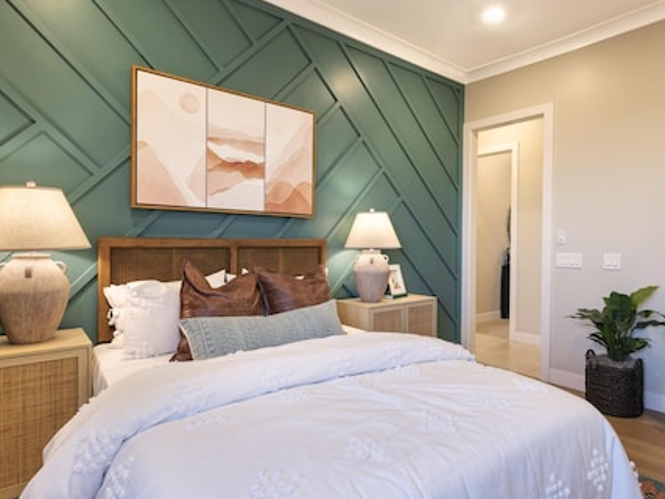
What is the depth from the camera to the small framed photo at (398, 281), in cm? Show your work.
Edges: (391, 264), (400, 297)
True size across the line of sight ≈ 28.0 cm
Apparent size = √((400 − 391)² + (297 − 264)²) = 34 px
Focal length ≈ 440 px
Distance from the camera = focal length × true size / apparent size = 440 × 28.0 / 34 = 362.4 cm
